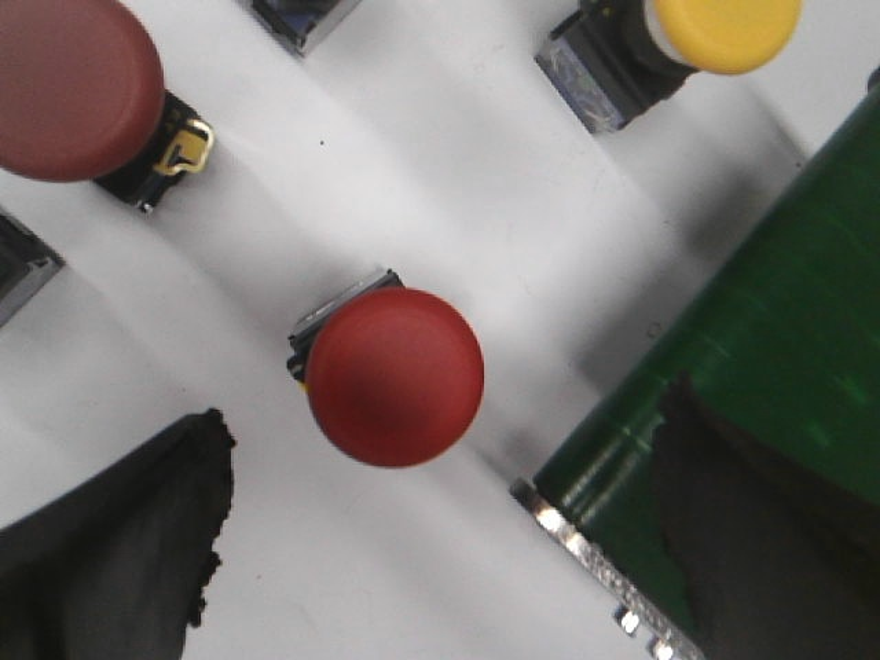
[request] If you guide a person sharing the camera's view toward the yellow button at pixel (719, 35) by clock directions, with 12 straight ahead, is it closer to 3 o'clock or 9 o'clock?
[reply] 3 o'clock
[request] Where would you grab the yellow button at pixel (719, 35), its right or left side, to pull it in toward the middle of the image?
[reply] left
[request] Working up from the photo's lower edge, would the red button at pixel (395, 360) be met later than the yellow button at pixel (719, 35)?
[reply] no
